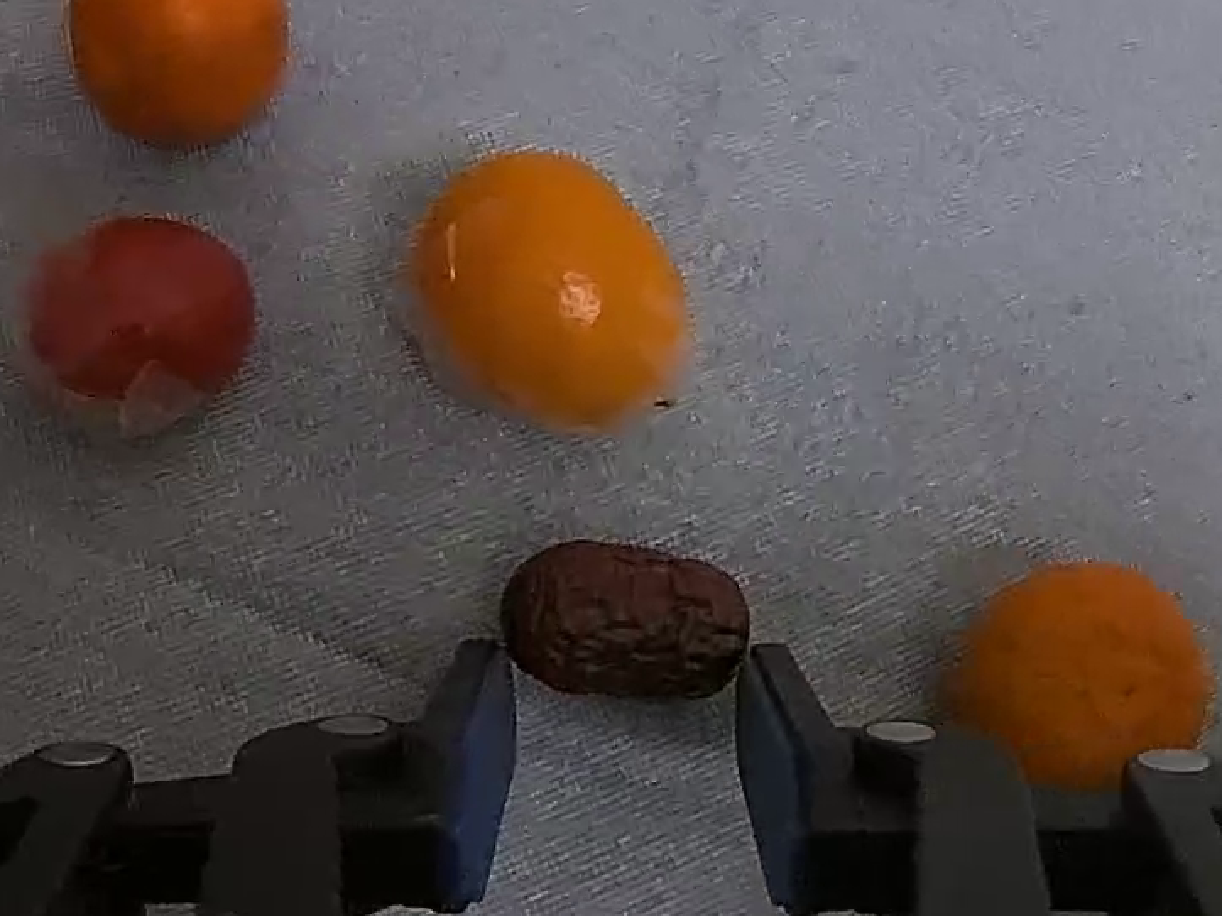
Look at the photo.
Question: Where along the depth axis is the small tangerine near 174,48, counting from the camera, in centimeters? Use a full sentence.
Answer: The depth of the small tangerine near 174,48 is 17.9 cm.

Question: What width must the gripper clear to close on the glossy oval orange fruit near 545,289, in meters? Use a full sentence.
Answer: The real-world width of the glossy oval orange fruit near 545,289 is close to 0.042 m.

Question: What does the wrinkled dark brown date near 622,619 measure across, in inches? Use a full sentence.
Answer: The estimated width of the wrinkled dark brown date near 622,619 is 0.8 in.

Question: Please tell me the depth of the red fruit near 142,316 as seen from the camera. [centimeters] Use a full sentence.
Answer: The distance between the lens and the red fruit near 142,316 is 16.5 cm.

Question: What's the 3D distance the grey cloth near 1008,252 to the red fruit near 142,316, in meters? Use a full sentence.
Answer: Going straight from the grey cloth near 1008,252 to the red fruit near 142,316 covers 0.145 m.

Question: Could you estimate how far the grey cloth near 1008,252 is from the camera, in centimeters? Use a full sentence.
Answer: The distance from the camera to the grey cloth near 1008,252 is 21.7 cm.

